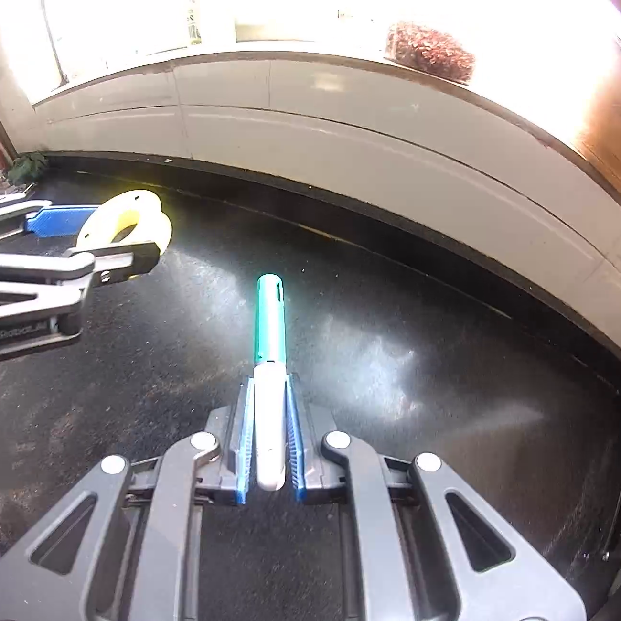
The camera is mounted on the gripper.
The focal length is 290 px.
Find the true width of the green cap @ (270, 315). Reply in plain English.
That'd be about 0.014 metres.

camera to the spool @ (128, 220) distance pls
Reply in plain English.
It's roughly 0.163 metres from the lens.

